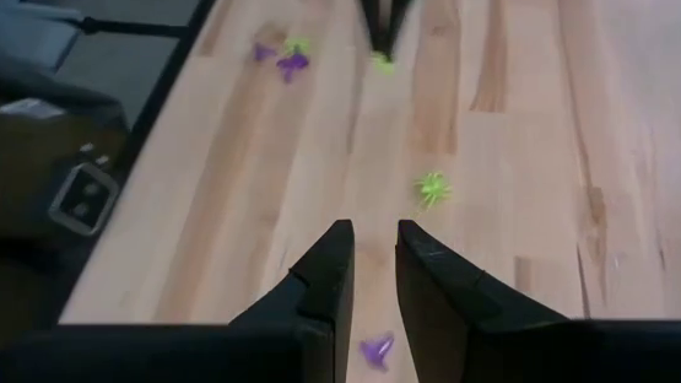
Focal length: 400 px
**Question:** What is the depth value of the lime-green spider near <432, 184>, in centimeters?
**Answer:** 31.6 centimeters

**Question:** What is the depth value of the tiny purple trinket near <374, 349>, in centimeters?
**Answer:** 25.9 centimeters

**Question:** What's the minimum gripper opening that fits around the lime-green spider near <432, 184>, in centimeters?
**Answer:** 2.4 centimeters

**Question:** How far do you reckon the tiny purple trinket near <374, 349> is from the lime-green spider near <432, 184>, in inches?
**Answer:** 5.1 inches

